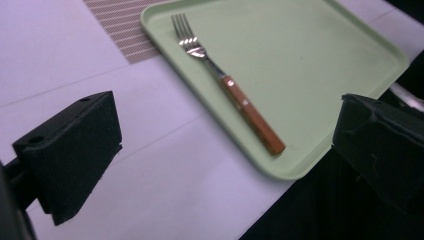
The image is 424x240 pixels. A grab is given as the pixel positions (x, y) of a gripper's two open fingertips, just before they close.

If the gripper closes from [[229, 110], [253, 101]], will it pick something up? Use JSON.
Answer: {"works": true}

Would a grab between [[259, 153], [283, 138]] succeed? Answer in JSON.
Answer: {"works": false, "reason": "off_balance"}

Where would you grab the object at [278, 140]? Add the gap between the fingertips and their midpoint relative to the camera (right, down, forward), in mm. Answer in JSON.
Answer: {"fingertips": [[226, 109], [251, 98]], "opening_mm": 36, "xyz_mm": [30, -18, 238]}

